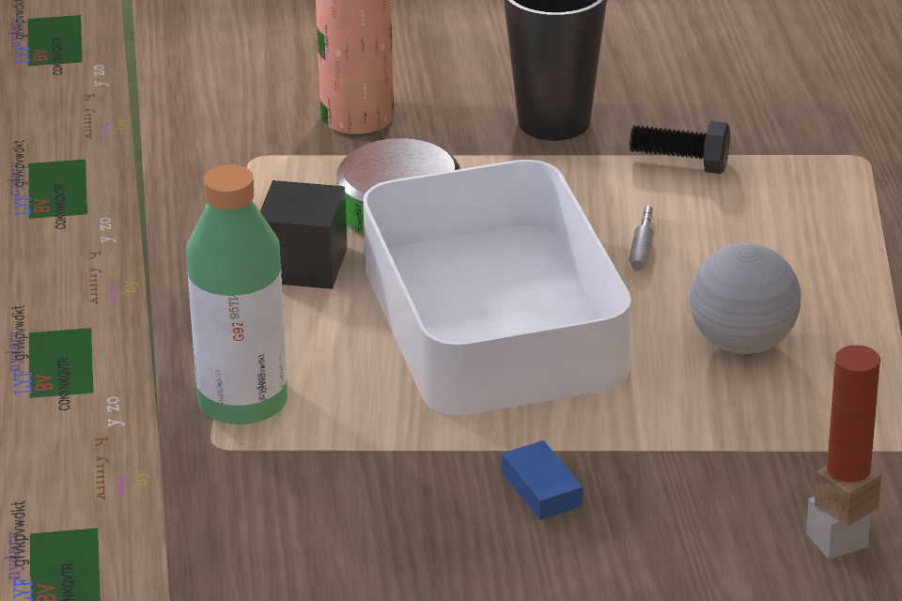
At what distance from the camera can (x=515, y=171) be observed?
2.04 metres

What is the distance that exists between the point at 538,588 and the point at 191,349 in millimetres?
325

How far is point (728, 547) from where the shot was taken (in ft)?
5.86

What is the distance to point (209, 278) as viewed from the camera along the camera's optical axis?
1828mm

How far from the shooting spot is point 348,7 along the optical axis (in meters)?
2.10

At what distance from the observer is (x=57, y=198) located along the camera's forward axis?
11.147 ft

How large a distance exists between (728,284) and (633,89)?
347 mm

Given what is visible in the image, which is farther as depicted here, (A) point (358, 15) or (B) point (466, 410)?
(A) point (358, 15)

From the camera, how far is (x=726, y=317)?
190.1cm

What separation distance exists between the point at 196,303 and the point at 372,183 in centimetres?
23.9

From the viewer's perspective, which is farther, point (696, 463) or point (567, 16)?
point (567, 16)

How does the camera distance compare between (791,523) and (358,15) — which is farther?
(358,15)

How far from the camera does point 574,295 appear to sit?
6.539 ft

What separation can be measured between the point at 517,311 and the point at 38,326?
1.31 metres

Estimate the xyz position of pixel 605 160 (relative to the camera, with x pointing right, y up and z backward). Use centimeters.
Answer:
(10.9, 9.9, -213.4)

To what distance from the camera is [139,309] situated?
3.22m

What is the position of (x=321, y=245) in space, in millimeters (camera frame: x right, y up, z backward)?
(-85, 36, -1989)
